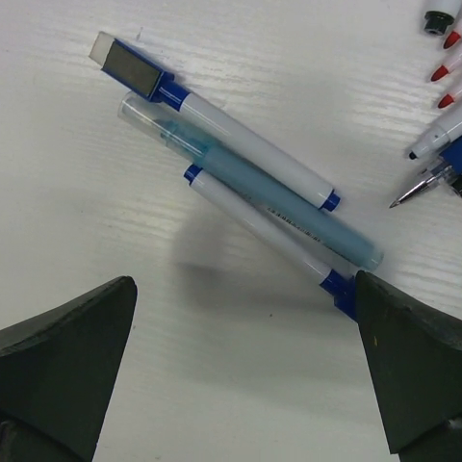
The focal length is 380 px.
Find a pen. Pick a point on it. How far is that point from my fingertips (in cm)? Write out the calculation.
Where the fingertips would meet: at (243, 282), depth ≈ 14.9 cm
Pen: at (121, 62), depth ≈ 14.0 cm
Forward = object depth - fingertip depth = 14.0 - 14.9 = -0.9 cm
Right of the fingertips ≈ -4.5 cm
Down from the fingertips ≈ -8.3 cm
Total distance = sqrt(forward^2 + right^2 + down^2) = sqrt((-0.9)^2 + (-4.5)^2 + (-8.3)^2) = 9.5 cm
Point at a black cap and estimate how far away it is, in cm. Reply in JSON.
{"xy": [438, 21], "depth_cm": 12.8}
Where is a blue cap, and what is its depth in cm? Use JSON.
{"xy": [193, 170], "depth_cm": 15.6}
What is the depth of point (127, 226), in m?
0.170
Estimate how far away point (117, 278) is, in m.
0.138
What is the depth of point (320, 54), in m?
0.140
